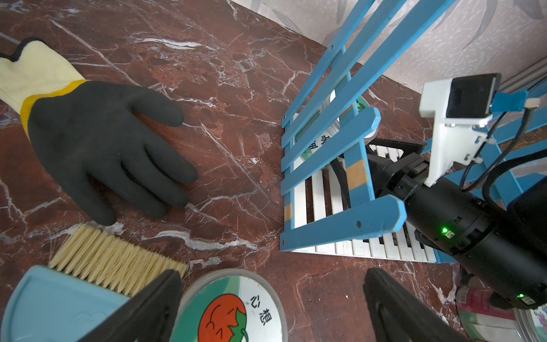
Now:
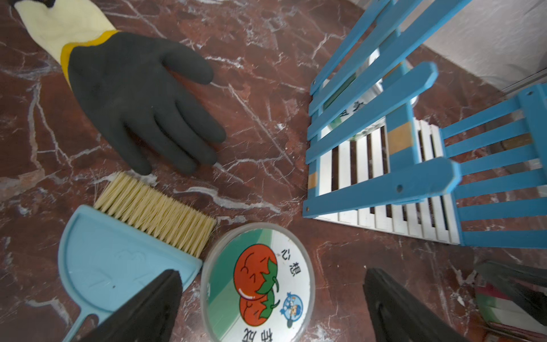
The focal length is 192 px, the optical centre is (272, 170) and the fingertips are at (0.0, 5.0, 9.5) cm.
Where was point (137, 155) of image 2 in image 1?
[99, 205]
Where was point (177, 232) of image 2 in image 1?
[144, 284]
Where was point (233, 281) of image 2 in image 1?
[197, 340]
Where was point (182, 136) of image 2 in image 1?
[150, 179]
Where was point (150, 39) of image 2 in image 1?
[120, 86]
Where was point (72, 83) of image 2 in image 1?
[31, 135]
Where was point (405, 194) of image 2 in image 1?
[364, 231]
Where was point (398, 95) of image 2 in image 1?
[352, 134]
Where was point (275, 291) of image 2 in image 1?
out of view
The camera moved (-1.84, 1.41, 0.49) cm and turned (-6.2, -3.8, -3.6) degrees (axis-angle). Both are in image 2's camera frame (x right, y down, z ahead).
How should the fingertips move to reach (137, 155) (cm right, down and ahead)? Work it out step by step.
Same point in image 1: (99, 205)
Lens distortion: small, but non-square pixels can throw off triangulation
Estimated depth ≈ 18.1 cm
Right of the camera = (x - centre x) · depth / focal length = (137 - 272) · 18.1 / 192 = -12.7 cm
Down from the camera = (y - centre y) · depth / focal length = (155 - 170) · 18.1 / 192 = -1.4 cm
From the fingertips = (right, down, depth) - fingertips = (-12.7, -1.4, 18.1) - (0.0, 5.0, 9.5) = (-12.7, -6.4, 8.6) cm
Would closing now pinch that exact spot? no
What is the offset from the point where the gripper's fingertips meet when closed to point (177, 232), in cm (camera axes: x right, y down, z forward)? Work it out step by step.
Same point in image 1: (144, 284)
Lens distortion: small
Corrected for the turn = (144, 284) rotated by (6.2, 3.8, 3.6) degrees = (162, 247)
Shift in x = 162 - 177 = -15 px
Pixels from centre = 162 - 272 = -110 px
Depth = (focal length · move right - pixels from centre · move ahead) / shift = (192 · (-1.84) - (-110) · 0.49) / (-15) = (-353.28 - (-53.9)) / (-15) = -299.38 / (-15) = 20.0 cm
Right of the camera ≈ -9.8 cm
Down from the camera ≈ 6.1 cm
From the fingertips = (right, down, depth) - fingertips = (-9.8, 6.1, 20.0) - (0.0, 5.0, 9.5) = (-9.8, 1.1, 10.5) cm
Would closing now pinch that exact spot? no
